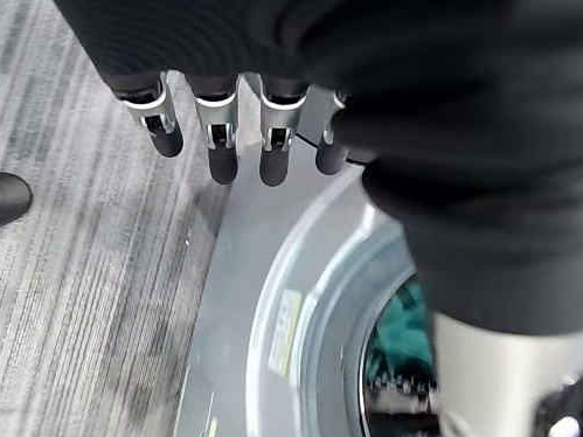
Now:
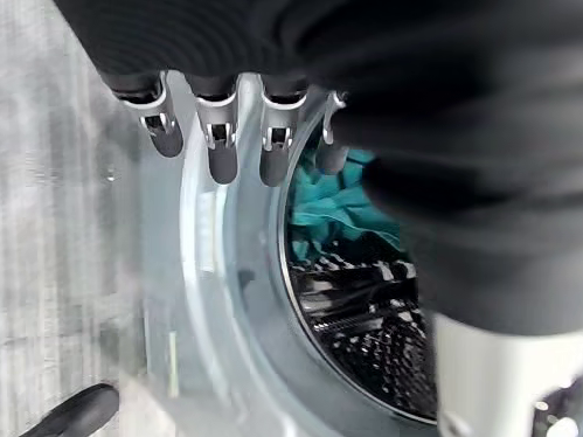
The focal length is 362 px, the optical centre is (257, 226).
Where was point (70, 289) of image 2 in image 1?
[119, 341]
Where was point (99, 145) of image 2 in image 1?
[187, 210]
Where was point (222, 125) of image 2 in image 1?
on the gripper
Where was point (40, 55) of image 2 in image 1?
hidden
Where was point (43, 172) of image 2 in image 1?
[131, 226]
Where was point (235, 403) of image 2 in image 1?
out of view
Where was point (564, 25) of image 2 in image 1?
on the gripper
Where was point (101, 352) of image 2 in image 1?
[128, 414]
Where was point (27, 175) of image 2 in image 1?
[115, 227]
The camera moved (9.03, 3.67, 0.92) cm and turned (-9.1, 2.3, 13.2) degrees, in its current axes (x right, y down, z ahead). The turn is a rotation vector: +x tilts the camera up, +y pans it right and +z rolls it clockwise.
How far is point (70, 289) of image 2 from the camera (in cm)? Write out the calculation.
Match in image 1: (119, 341)
Lens distortion: small
With the camera's turn undone = (119, 341) rotated by (9.1, -2.3, -13.2) degrees = (131, 311)
Shift in x = 131 − 70 = 61 px
Pixels from centre = 131 − 257 = -126 px
Depth = (focal length × move right − pixels from centre × move ahead) / shift = (362 × 9.03 − (-126) × 0.92) / 61 = (3268.86 − (-115.92)) / 61 = 3384.78 / 61 = 55.5 cm
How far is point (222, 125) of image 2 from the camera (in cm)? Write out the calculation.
Match in image 1: it moves with the camera, so can't triangulate
Estimated depth ≈ 15.0 cm
